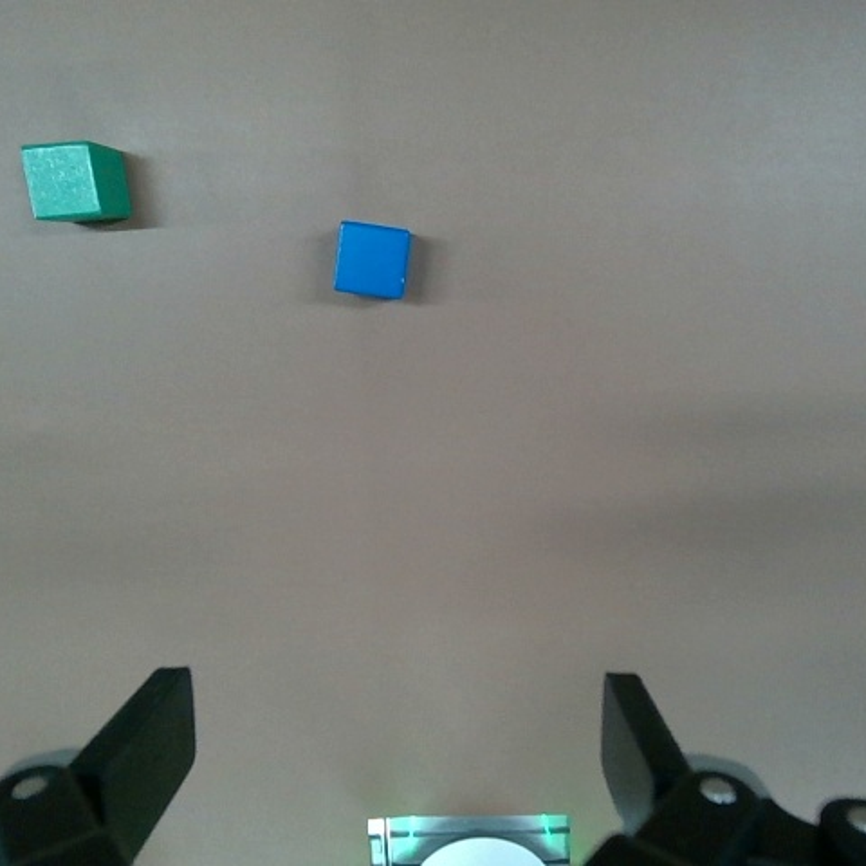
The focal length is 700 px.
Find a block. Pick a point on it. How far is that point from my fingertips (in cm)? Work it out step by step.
Where the fingertips would meet: at (406, 690), depth ≈ 16.4 cm
Block: at (76, 179), depth ≈ 48.9 cm
Ahead = object depth - fingertip depth = 48.9 - 16.4 = 32.5 cm
Right of the fingertips ≈ -25.4 cm
Down from the fingertips ≈ -24.1 cm
Distance = √(ahead² + right² + down²) = √(32.5² + (-25.4)² + (-24.1)²) = 47.8 cm
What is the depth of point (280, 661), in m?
0.635
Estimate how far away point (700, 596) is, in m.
0.621
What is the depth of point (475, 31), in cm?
51.0
